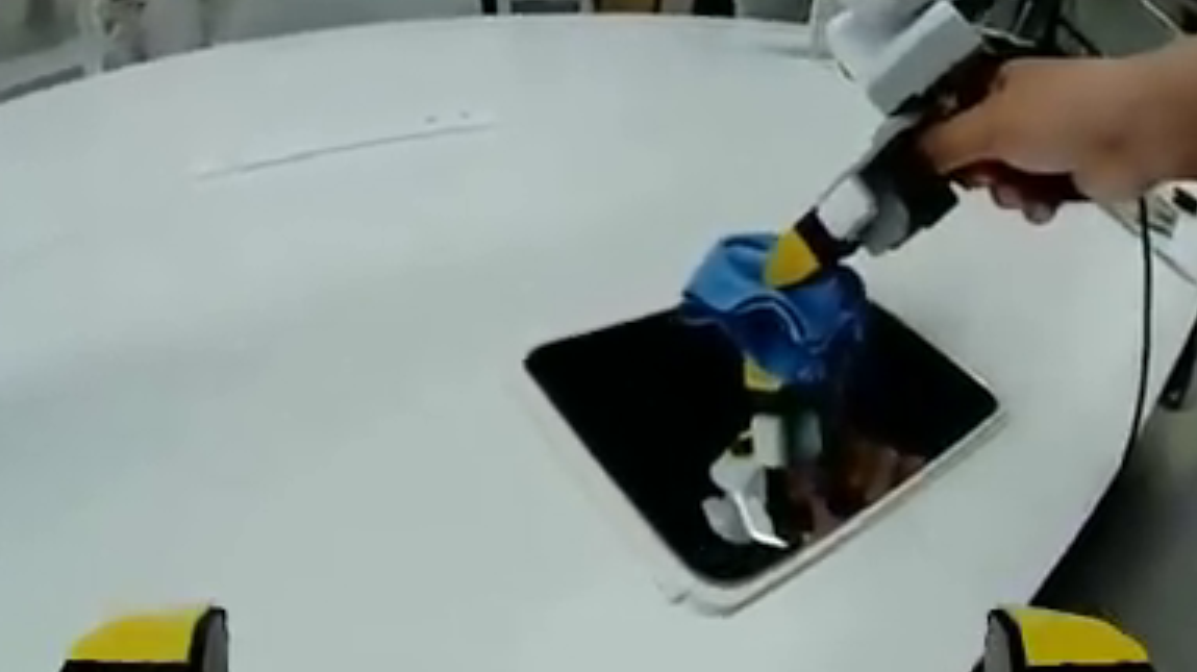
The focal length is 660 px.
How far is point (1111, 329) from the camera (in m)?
0.44
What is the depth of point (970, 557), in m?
0.25
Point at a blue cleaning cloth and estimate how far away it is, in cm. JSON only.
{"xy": [798, 329], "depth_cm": 33.5}
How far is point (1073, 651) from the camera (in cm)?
7.7
